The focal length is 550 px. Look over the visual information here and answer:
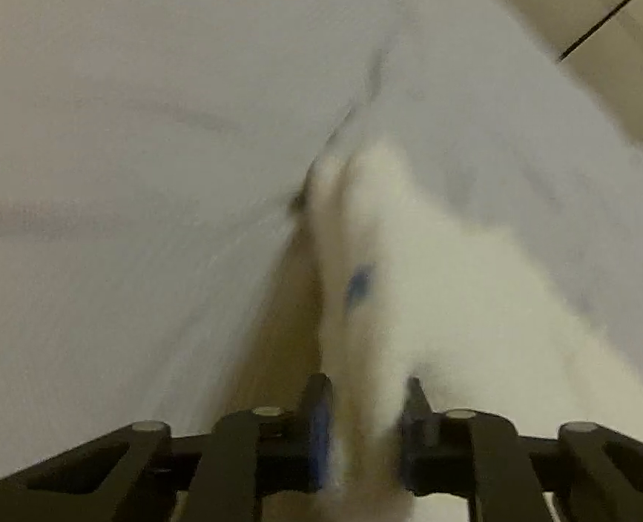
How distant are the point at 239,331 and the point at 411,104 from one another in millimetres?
268

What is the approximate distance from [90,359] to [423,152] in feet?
0.952

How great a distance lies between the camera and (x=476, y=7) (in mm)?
717

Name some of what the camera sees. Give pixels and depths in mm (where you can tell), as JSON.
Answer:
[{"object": "cream-white knitted garment", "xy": [452, 294]}, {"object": "pale grey-blue bed", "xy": [44, 115], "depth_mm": 197}]

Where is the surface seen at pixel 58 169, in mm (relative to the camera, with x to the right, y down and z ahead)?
(-101, -34, 192)

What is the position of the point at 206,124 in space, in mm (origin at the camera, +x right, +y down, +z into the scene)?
(-56, -66, 259)

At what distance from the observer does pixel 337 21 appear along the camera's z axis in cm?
39.5

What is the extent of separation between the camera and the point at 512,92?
0.612 meters

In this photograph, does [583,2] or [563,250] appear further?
[583,2]

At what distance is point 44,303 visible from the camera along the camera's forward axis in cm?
16.5

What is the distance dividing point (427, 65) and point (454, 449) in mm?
430

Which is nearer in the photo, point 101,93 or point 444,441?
point 444,441

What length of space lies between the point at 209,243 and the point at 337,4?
0.275m

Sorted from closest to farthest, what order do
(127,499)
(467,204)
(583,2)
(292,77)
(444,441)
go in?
(127,499)
(444,441)
(292,77)
(467,204)
(583,2)

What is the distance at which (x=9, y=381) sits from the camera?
14.5cm

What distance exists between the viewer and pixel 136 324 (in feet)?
0.606

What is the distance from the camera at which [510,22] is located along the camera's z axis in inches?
32.94

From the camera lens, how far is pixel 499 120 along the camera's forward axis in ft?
1.733
